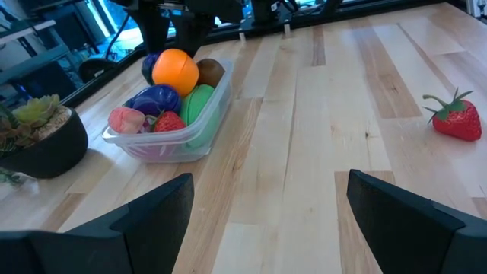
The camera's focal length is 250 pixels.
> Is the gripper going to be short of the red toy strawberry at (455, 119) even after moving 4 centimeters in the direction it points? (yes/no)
yes
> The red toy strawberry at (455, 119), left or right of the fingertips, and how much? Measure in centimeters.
16.5 centimeters right
